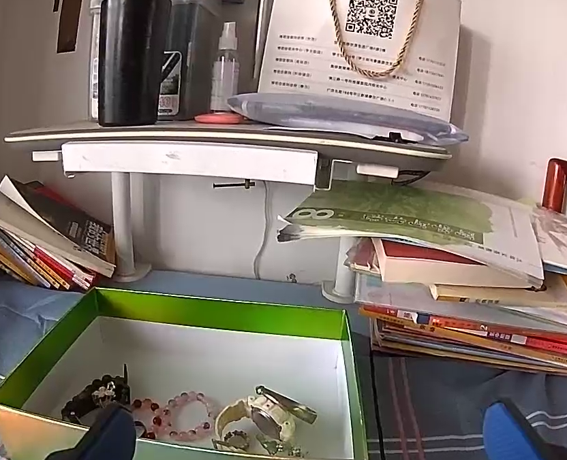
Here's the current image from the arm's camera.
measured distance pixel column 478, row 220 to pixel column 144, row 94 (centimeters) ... 37.5
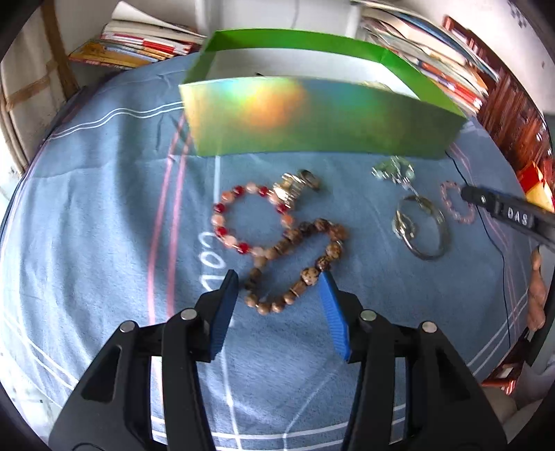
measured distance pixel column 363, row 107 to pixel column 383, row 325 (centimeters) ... 15.2
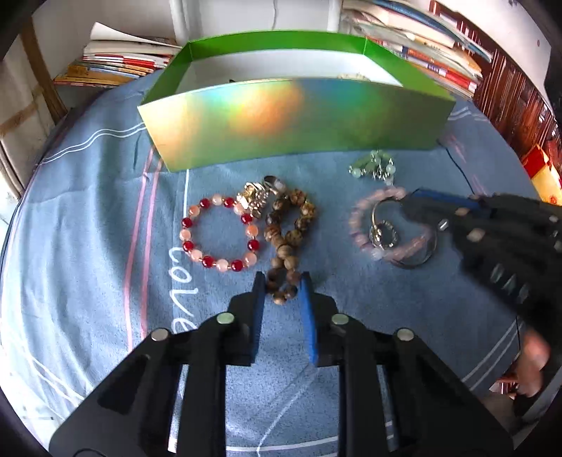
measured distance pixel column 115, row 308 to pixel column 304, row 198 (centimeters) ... 16.5
